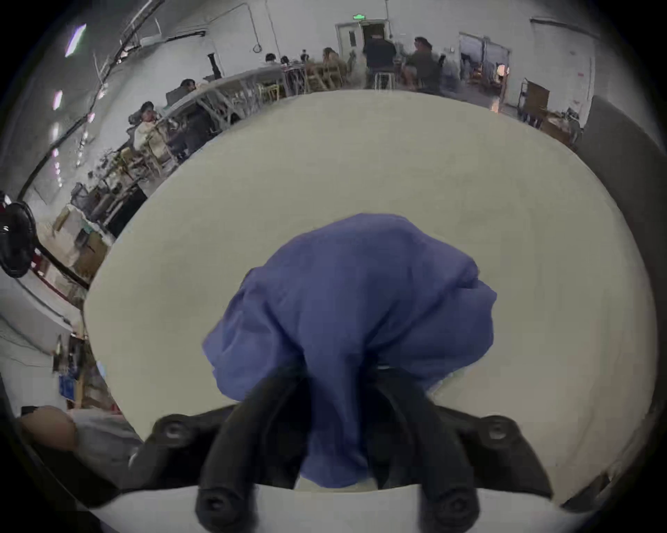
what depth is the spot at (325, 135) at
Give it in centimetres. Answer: 41.8 centimetres or so.
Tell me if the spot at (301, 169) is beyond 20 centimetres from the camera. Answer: yes
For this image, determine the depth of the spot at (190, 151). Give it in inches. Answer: That's 56.3 inches.
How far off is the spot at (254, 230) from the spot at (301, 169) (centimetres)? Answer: The distance is about 15.6 centimetres.
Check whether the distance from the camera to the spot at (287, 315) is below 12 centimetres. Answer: yes
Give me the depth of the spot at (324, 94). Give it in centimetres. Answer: The spot at (324, 94) sits about 81.1 centimetres away.
